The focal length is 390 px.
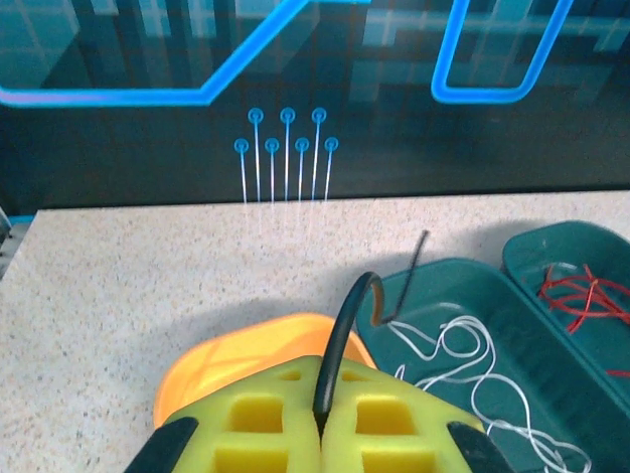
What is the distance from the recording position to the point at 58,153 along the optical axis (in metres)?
0.446

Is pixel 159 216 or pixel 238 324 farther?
pixel 159 216

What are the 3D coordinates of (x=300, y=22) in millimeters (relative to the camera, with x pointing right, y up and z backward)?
(-14, 212, -385)

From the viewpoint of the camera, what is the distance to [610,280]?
443 mm

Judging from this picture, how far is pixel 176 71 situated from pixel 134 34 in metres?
0.049

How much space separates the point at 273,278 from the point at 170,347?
0.128m

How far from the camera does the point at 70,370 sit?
352mm

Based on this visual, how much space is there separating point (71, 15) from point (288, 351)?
0.364m

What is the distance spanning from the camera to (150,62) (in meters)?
0.391

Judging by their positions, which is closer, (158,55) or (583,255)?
(158,55)

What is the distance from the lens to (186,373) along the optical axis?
30.3 centimetres

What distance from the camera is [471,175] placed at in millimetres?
555

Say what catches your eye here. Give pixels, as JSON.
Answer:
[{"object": "black cable", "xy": [334, 346]}]

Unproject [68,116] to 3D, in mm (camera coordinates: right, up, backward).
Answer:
(-264, 129, -417)

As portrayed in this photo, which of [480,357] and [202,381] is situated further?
[480,357]

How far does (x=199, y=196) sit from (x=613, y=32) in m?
0.525

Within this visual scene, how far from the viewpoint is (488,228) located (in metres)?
0.525

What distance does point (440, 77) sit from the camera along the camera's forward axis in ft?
1.463
